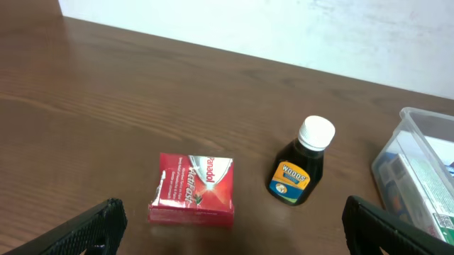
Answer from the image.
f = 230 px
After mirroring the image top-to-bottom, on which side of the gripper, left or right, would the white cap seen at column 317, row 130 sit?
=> right
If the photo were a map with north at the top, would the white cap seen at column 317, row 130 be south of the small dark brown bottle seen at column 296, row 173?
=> no
